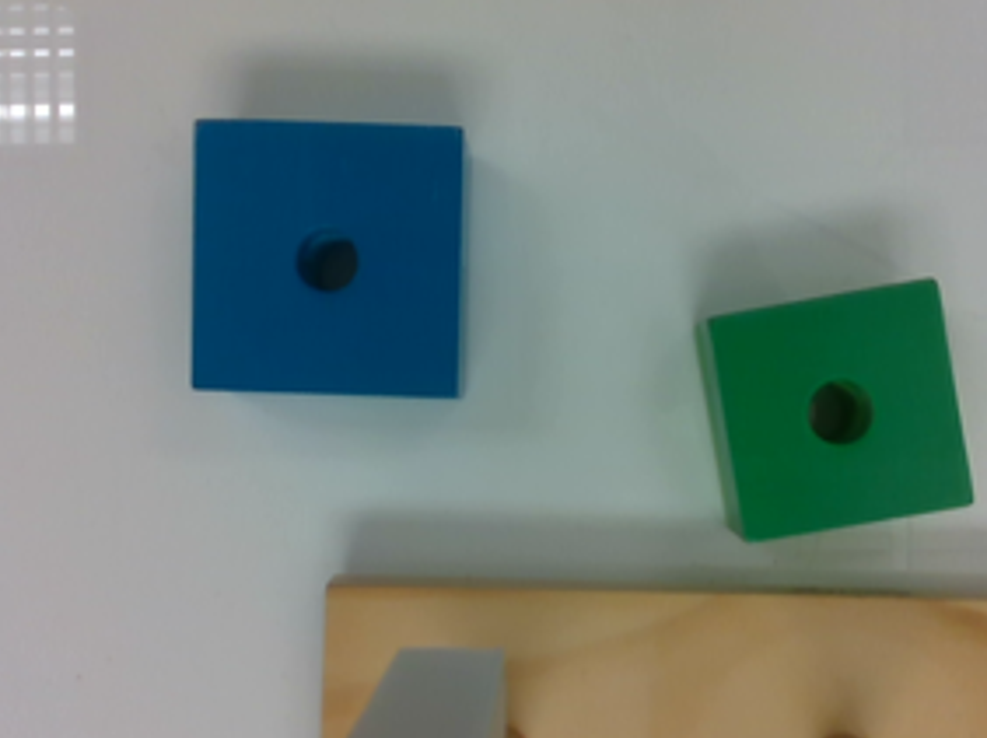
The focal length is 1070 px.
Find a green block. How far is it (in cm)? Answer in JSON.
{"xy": [831, 389], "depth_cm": 29.5}
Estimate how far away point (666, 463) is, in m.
0.305
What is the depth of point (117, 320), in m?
0.304
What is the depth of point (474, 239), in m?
0.303
